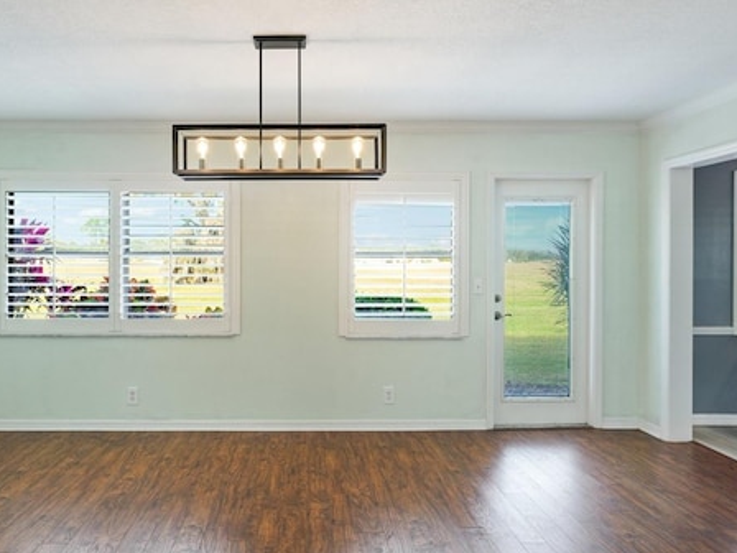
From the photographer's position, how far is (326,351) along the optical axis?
5.10m

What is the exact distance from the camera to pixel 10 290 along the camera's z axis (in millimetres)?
4792

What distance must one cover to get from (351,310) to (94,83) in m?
2.64

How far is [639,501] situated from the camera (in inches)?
150

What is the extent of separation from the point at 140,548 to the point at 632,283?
439cm

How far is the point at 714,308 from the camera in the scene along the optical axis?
5547 mm

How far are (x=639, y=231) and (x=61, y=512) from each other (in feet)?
16.1

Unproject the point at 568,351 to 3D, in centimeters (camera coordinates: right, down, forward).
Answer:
(172, 65, 545)

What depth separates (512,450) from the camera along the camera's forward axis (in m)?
4.72

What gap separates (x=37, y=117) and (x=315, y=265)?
8.51 feet

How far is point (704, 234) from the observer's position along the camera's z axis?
5497 millimetres

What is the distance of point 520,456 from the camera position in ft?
15.0

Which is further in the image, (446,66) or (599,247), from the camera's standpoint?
(599,247)

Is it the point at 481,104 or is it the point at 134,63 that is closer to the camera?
the point at 134,63

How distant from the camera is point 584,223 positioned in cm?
540

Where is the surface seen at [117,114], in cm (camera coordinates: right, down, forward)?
(-202, -130, 458)

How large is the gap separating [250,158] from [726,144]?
3496 mm

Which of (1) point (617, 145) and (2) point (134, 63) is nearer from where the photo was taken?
(2) point (134, 63)

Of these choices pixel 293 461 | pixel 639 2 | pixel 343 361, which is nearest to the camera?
pixel 639 2

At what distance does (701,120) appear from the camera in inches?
182

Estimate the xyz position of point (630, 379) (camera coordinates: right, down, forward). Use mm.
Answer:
(2227, 875, 5418)

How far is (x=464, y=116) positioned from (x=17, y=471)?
4.24 metres

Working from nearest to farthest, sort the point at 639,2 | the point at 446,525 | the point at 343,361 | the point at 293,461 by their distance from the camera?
the point at 639,2
the point at 446,525
the point at 293,461
the point at 343,361
